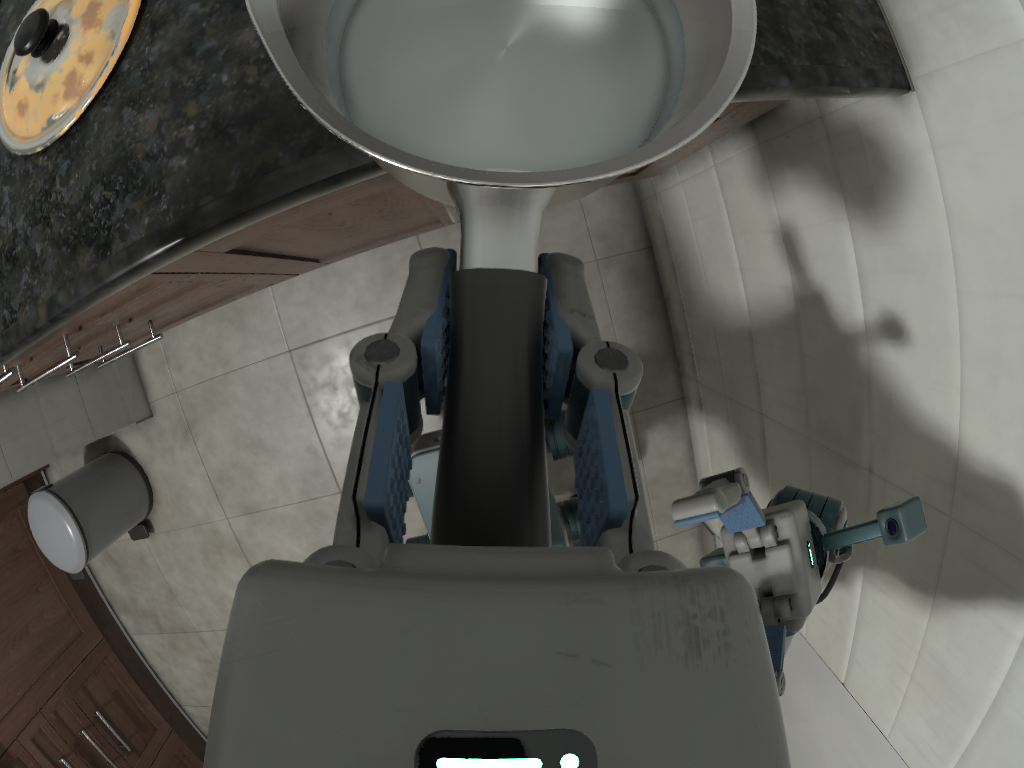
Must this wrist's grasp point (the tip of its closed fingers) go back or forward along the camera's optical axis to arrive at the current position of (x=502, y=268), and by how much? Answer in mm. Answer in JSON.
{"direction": "back", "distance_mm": 22}

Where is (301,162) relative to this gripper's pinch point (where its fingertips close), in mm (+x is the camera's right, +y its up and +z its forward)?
(-133, 124, 137)

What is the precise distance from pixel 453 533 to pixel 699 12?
0.18 meters

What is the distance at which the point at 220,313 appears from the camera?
111.0cm

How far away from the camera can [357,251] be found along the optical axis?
3.012ft

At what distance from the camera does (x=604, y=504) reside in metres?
0.08

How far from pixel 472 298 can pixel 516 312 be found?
0.01m

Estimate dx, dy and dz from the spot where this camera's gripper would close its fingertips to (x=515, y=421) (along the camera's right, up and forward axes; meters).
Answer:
(0.005, -0.029, -0.023)

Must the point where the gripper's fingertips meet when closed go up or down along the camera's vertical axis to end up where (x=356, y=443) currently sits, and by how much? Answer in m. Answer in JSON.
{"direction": "down", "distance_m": 0.032}

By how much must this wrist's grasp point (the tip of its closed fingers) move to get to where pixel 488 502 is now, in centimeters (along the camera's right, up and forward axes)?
(-0.1, -4.7, -2.6)

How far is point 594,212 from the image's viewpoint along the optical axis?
3.652ft

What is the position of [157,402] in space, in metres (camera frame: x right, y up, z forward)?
(-1.032, -0.054, 1.145)

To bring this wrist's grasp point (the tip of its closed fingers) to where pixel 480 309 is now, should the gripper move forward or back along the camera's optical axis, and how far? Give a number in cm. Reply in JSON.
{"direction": "back", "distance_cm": 2.2}

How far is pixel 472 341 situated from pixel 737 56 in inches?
4.26

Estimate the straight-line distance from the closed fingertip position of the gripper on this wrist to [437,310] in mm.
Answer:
25

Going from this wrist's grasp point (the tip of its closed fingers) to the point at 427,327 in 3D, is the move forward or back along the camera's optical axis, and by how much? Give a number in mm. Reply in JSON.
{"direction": "back", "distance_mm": 25}

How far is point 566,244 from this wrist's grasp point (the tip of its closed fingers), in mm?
1049

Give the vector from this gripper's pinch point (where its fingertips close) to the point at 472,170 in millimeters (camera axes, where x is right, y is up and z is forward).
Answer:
(-5, 31, -27)

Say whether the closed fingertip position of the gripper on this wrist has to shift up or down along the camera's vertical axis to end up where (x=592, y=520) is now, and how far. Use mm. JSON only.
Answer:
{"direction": "down", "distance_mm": 47}

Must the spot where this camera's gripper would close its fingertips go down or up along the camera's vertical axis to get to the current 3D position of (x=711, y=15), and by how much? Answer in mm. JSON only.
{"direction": "up", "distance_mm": 97}
